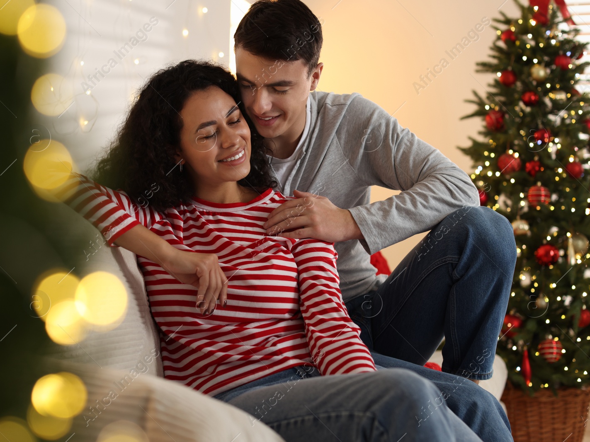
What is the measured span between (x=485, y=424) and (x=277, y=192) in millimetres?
665

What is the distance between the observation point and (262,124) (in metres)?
1.35

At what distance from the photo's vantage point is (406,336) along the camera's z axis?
133 centimetres

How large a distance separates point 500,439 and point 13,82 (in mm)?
1066

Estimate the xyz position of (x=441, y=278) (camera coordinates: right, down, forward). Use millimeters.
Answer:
(356, 139, 1271)

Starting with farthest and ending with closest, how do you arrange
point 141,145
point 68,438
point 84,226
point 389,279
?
point 389,279 → point 141,145 → point 84,226 → point 68,438

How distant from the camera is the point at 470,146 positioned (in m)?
2.50

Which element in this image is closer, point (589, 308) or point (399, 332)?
point (399, 332)

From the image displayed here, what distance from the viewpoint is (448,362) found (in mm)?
1309

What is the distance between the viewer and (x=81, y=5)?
115 centimetres

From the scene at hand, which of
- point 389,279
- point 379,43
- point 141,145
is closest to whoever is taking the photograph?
point 141,145

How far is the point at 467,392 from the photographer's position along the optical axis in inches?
42.3

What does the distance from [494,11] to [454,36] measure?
0.25 m

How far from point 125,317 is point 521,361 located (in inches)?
75.1

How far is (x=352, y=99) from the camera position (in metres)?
1.53

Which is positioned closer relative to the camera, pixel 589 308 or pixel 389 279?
pixel 389 279

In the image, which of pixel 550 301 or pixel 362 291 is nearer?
pixel 362 291

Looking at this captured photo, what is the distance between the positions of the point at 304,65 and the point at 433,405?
949 mm

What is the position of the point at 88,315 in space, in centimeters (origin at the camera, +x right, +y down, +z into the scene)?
(-25, 11, 62)

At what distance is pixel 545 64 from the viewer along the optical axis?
236 centimetres

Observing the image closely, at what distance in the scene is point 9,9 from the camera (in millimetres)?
389

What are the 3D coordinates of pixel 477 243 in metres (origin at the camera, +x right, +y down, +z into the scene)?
(0.43, 0.05, 1.23)

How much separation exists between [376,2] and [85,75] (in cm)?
277
